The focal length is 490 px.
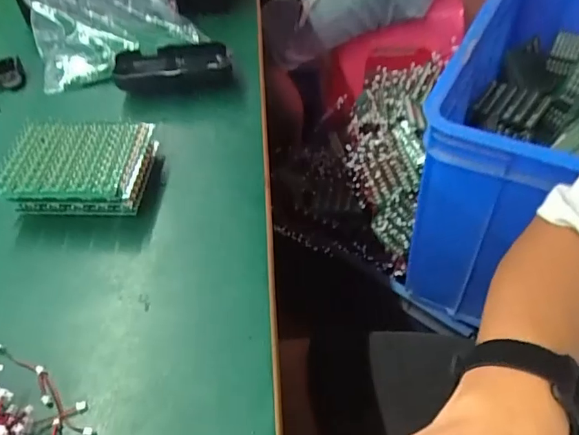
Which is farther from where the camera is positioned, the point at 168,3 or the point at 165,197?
the point at 168,3

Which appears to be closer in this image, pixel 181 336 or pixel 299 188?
pixel 181 336

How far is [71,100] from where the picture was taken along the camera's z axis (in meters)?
0.48

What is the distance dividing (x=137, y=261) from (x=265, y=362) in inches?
4.77

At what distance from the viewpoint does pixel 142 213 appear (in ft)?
1.24

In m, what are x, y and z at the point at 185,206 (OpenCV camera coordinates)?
(-0.079, -0.009, 0.382)

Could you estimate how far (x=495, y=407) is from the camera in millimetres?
225

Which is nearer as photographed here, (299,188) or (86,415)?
(86,415)

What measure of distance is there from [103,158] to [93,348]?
0.14 meters

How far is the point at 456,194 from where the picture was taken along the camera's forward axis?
1.834 feet

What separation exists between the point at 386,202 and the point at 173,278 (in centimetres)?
51.0

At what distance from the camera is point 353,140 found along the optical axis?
910 millimetres

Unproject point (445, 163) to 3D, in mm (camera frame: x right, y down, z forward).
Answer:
(172, -59, 531)

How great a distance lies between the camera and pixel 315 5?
1157 mm

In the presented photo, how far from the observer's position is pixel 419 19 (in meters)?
1.22

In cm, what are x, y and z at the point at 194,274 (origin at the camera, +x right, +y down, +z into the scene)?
(-6.5, 3.9, 33.9)

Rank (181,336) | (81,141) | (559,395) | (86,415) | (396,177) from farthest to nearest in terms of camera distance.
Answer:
(396,177) → (81,141) → (181,336) → (86,415) → (559,395)

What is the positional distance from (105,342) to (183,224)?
101 mm

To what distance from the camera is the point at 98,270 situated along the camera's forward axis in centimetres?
34.8

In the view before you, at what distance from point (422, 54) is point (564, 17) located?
567 mm

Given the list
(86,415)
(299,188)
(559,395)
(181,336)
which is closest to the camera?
(559,395)

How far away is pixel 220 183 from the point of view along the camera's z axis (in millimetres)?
396

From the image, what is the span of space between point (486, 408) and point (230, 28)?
0.56 meters
